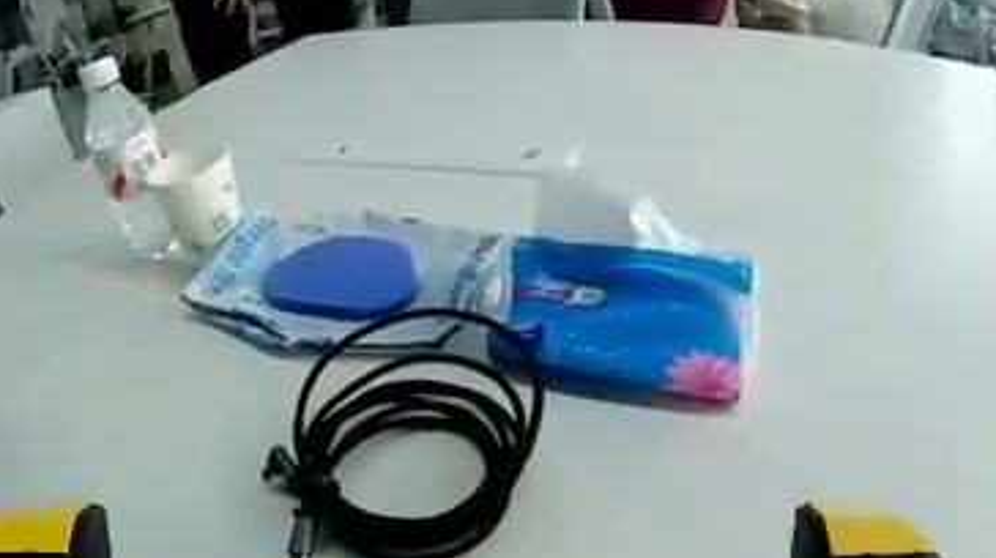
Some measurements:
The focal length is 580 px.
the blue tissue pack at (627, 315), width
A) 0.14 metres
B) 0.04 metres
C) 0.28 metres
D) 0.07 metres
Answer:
D
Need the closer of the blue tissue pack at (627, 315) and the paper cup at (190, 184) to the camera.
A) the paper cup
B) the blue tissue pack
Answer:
B
